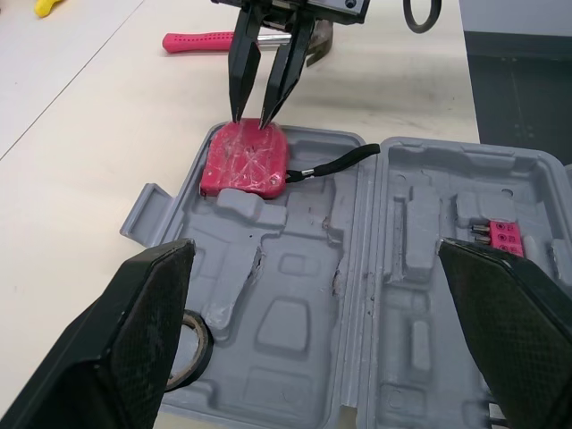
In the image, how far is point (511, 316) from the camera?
0.229 ft

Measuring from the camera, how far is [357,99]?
0.331 meters

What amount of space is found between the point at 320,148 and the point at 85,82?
0.277 metres

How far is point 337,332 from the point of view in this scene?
18.4 centimetres

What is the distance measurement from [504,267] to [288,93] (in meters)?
0.199

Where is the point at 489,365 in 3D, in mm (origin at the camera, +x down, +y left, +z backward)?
(33, -44, -76)

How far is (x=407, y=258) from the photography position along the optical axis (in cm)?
20.3

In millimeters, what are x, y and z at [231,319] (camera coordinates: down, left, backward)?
(58, 31, -191)

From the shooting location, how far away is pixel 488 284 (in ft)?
0.255

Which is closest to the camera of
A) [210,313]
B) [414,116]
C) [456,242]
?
[456,242]

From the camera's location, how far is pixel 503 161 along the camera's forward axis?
24.2cm

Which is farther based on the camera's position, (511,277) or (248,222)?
(248,222)

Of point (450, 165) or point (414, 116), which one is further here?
point (414, 116)

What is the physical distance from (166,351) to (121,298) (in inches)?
0.77

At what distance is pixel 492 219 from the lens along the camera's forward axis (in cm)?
21.3

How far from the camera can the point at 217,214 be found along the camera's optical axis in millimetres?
240

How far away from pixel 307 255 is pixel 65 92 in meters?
0.321

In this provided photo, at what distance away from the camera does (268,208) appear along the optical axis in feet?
0.774

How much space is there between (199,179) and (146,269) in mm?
188

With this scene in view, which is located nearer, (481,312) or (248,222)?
(481,312)

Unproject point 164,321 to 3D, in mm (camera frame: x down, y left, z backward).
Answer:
(24, 27, -77)

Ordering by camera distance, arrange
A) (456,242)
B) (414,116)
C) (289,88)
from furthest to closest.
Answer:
1. (414,116)
2. (289,88)
3. (456,242)

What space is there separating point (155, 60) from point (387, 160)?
29.2cm
